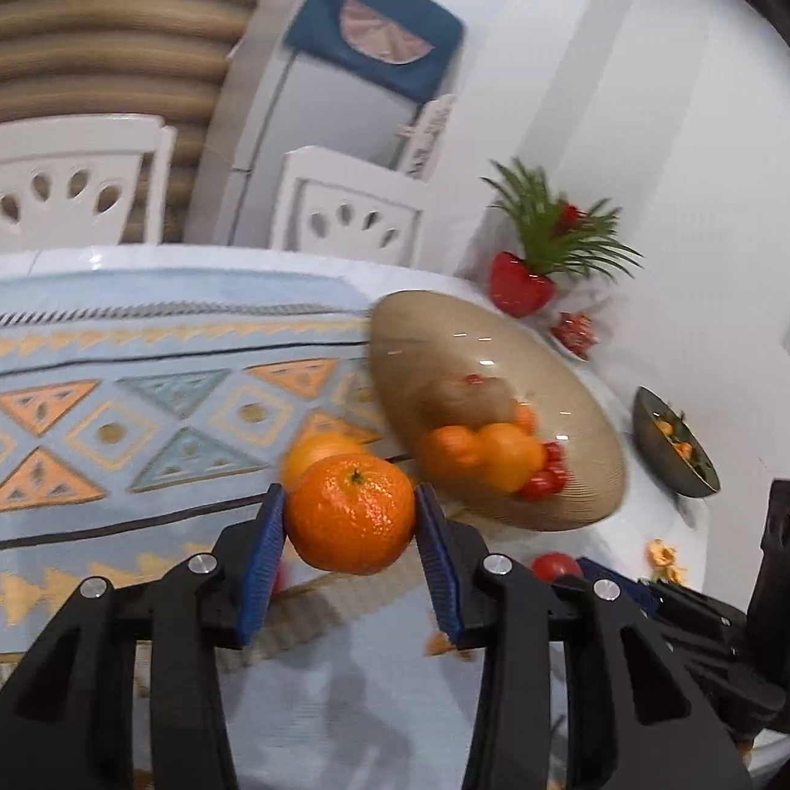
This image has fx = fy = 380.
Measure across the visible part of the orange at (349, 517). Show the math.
True size ~ 3.7 cm
Edges: (349, 455), (349, 573)
Size in pixels = 573 - 455 = 118 px
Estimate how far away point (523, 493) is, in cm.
28.3
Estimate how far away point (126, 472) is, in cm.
19.1
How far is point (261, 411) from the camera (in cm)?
26.8
